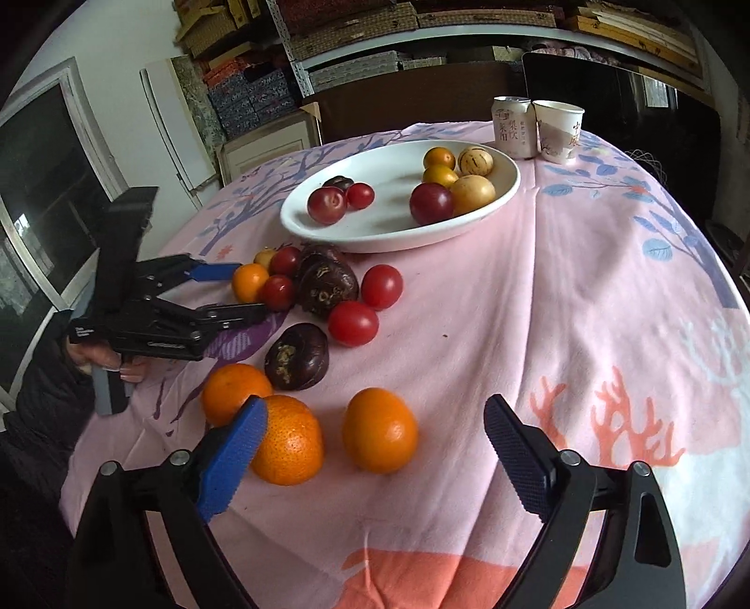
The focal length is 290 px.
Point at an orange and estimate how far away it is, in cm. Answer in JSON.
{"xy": [380, 430], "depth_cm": 11.3}
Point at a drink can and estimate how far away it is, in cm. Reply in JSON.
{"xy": [512, 127], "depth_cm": 29.5}
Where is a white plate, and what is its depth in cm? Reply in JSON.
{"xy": [388, 234], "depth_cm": 19.7}
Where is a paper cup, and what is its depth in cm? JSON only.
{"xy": [559, 130], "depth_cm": 25.7}
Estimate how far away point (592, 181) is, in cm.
24.3
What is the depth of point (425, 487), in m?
0.117
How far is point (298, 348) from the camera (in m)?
0.174
